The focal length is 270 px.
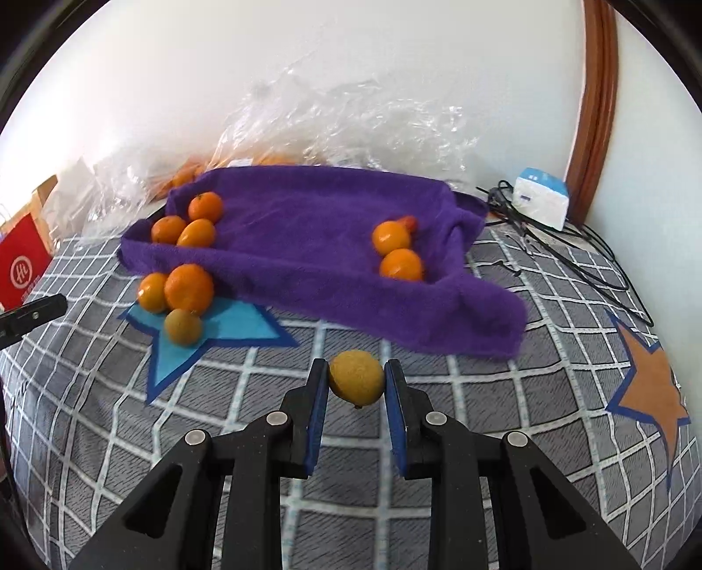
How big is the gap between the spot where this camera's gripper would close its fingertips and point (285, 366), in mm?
53

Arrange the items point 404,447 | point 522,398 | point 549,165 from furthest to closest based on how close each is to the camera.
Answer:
point 549,165, point 522,398, point 404,447

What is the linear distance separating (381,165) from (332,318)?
0.251 m

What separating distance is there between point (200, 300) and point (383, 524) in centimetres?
17.9

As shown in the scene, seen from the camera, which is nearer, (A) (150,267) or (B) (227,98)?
(A) (150,267)

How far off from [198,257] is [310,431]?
0.166 metres

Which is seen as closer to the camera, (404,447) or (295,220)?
(404,447)

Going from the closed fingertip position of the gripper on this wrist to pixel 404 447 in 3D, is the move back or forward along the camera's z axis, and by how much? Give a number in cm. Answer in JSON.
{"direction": "back", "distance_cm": 6.2}

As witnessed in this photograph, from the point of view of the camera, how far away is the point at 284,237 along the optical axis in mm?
247

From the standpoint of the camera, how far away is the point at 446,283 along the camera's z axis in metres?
0.159

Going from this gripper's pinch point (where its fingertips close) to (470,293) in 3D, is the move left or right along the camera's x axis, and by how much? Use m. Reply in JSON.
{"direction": "right", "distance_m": 0.068}

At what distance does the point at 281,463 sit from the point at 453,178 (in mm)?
416

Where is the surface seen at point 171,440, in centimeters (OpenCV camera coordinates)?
(-10.4, 8.0, 11.0)

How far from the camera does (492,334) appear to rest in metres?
0.156

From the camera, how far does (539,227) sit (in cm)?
31.0

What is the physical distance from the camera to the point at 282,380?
0.149 m

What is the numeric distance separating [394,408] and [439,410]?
6.6 cm

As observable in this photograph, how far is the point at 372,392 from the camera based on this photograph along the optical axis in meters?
0.105

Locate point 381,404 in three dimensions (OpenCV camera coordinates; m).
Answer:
(0.014, 0.058, 0.140)

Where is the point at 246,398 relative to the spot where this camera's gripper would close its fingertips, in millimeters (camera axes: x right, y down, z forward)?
(-64, 21, 10)

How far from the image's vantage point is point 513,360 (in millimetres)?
156

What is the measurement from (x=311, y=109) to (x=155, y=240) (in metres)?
0.312

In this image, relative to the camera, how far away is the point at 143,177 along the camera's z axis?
0.306 metres

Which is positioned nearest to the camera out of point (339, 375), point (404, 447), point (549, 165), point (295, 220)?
point (404, 447)

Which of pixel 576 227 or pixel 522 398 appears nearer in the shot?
pixel 522 398

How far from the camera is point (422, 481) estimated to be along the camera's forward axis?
0.358ft

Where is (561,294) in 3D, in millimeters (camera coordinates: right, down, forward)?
(198, -4, 206)
